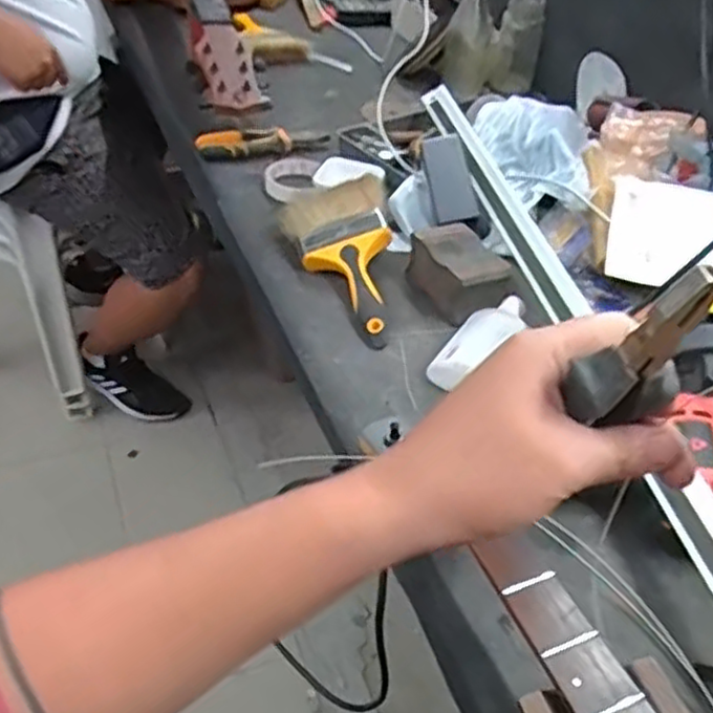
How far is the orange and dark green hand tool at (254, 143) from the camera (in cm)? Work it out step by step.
Edges: (195, 146), (329, 142)
Real span parallel to the image plane: about 17.9 cm
Span in pixels = sqrt((329 - 195)^2 + (146 - 142)^2) = 134 px
Focal length: about 740 px
Distance from the camera = focal length * real span / span in pixels = 740 * 17.9 / 134 = 98.9 cm
